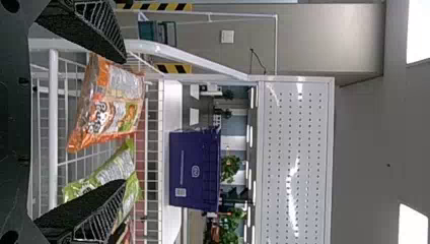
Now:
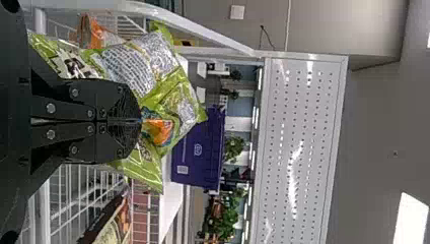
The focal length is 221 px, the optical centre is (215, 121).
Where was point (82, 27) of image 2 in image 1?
[91, 64]
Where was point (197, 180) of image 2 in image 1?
[196, 202]
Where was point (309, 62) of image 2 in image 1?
[299, 84]
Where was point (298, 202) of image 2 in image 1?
[299, 220]
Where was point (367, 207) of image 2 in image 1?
[368, 222]
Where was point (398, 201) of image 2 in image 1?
[397, 214]
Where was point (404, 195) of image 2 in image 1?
[402, 207]
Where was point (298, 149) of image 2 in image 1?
[295, 167]
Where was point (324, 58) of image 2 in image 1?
[312, 80]
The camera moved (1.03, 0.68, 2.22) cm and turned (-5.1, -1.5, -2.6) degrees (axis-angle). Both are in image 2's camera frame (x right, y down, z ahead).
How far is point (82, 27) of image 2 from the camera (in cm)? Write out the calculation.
In image 1: (91, 64)
Lens distortion: small
Without the rotation = (91, 64) rotated by (5.1, 1.5, 2.6) degrees = (98, 38)
Disparity in x = 98 - 82 = 16 px
Pixels from centre = 98 - 215 = -117 px
Depth = (focal length * move right - pixels from centre * move ahead) / disparity = (221 * 1.03 - (-117) * 2.22) / 16 = (227.63 - (-259.74)) / 16 = 487.37 / 16 = 30.5 cm
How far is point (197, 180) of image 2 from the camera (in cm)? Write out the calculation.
In image 1: (196, 202)
Lens distortion: small
Without the rotation = (196, 202) rotated by (5.1, 1.5, 2.6) degrees = (199, 179)
Disparity in x = 199 - 197 = 2 px, too small to triangulate
Estimated depth: about 145.6 cm
